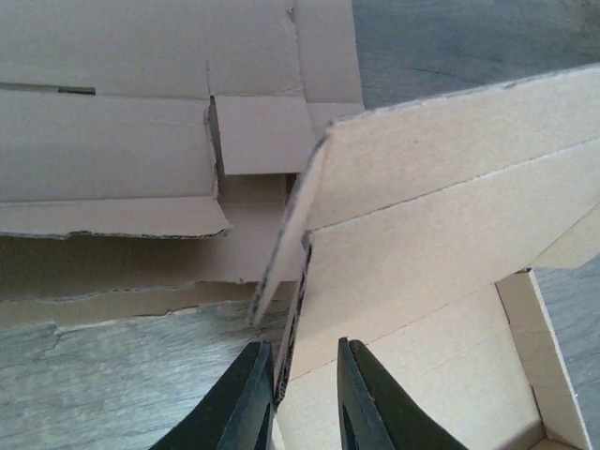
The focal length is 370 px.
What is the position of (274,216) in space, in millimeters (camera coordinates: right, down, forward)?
(-17, -7, 212)

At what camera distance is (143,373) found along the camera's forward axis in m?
0.192

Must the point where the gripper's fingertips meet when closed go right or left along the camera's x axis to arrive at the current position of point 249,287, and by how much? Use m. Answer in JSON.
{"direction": "left", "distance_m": 0.028}

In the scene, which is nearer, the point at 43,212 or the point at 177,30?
the point at 43,212

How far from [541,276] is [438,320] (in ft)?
0.391

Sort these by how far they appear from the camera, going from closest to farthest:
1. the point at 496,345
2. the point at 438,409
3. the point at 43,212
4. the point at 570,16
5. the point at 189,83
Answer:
1. the point at 43,212
2. the point at 189,83
3. the point at 438,409
4. the point at 496,345
5. the point at 570,16

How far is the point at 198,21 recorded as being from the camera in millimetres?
219

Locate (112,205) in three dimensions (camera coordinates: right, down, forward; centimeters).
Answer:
(-9.3, -1.1, 17.7)

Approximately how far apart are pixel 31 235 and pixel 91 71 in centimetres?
11.8

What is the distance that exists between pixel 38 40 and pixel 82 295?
14.3cm

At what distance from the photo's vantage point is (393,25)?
27.9cm

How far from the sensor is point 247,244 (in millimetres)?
189

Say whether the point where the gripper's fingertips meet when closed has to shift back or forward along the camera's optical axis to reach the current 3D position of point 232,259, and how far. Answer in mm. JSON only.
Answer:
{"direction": "forward", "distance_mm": 83}

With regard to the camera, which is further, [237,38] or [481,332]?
[481,332]

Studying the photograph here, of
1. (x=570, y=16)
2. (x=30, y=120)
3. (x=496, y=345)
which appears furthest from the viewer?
(x=570, y=16)

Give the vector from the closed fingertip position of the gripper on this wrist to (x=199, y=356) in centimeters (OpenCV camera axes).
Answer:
(-5.8, 3.6, 10.7)

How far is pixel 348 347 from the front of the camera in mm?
85

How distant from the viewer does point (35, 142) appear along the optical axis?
0.180m

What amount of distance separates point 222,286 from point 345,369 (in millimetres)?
111

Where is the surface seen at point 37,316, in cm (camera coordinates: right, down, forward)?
(-11.3, 3.7, 15.4)

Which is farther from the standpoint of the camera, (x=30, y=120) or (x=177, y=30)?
(x=177, y=30)

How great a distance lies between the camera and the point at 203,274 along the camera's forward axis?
6.46 inches

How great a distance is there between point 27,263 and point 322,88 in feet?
0.620

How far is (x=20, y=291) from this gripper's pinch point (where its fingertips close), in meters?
0.118

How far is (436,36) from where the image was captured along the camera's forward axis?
0.293m

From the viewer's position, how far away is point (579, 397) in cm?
29.6

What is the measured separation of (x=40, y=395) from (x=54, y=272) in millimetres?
74
